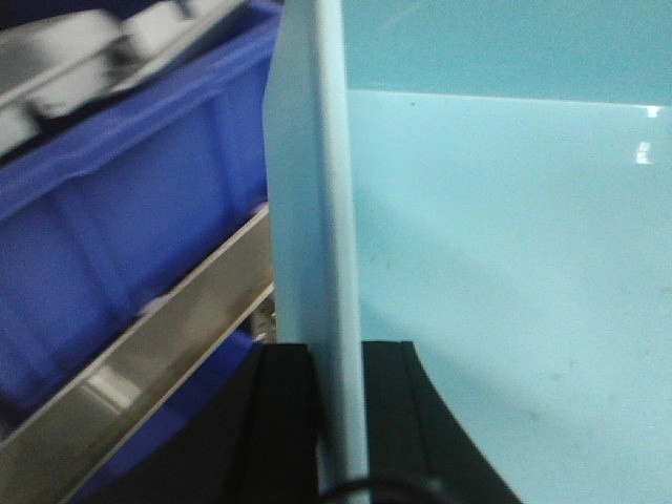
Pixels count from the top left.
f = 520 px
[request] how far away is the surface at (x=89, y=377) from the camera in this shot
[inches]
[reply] Approximately 15.5 in.
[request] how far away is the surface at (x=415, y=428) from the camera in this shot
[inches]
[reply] Approximately 3.0 in.
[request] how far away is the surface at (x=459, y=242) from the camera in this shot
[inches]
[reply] Approximately 7.9 in.
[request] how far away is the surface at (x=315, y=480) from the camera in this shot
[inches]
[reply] Approximately 2.9 in.
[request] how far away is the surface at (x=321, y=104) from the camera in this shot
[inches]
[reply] Approximately 3.9 in.
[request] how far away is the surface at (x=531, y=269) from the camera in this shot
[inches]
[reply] Approximately 7.9 in.
